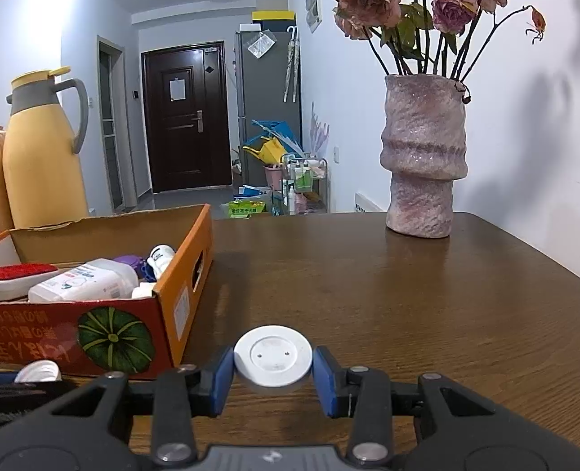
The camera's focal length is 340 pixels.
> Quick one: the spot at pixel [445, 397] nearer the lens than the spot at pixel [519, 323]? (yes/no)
yes
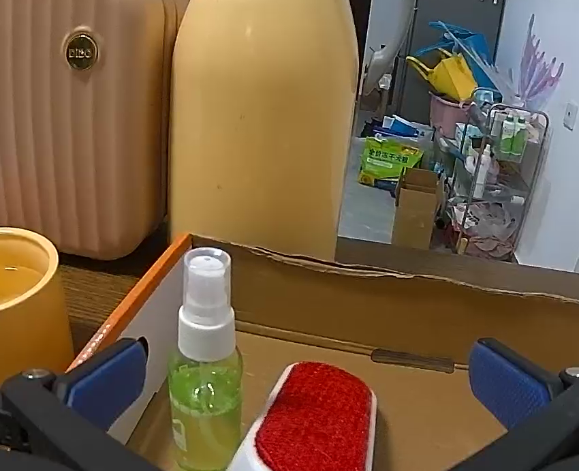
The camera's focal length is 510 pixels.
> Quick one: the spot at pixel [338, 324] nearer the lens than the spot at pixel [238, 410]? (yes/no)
no
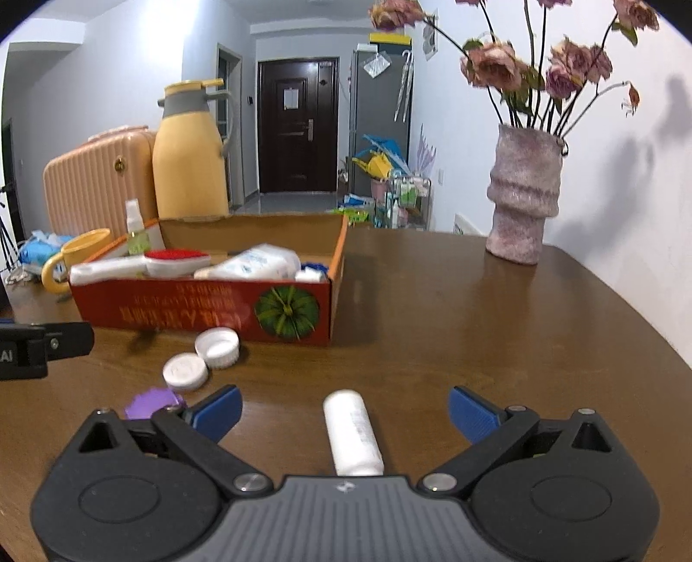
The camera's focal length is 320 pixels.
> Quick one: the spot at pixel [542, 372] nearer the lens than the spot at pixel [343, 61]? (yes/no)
yes
